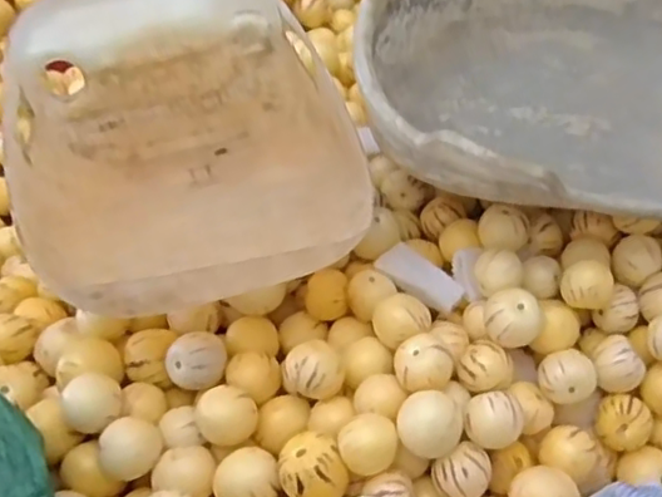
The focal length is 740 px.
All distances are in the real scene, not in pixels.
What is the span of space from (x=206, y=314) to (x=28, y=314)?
212 mm

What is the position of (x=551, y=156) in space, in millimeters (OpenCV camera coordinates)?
(261, -108, 841)

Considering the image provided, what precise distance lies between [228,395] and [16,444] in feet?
0.60

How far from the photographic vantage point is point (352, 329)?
0.84m

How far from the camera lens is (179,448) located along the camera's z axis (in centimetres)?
74.1

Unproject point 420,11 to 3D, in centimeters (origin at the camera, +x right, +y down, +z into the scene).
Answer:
(12.2, -30.6, 96.2)

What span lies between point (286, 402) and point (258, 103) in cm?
45.2

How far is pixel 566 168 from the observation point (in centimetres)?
82.5

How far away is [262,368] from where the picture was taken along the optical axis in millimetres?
788

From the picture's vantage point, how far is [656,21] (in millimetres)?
894

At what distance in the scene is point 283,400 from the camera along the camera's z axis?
0.78 metres

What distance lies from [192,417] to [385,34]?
19.73 inches

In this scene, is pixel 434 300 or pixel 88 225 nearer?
pixel 434 300

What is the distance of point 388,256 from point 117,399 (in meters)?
0.31

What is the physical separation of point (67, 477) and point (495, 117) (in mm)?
614

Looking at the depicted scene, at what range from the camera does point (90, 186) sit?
963 millimetres

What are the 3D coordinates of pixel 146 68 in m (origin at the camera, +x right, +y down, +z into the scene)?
(-0.218, -0.221, 0.974)

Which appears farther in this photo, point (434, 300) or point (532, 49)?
point (532, 49)

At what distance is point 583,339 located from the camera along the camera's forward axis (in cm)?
79.9

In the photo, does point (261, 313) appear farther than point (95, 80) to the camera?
No

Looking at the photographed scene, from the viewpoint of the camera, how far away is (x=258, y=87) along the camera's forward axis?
3.417 ft
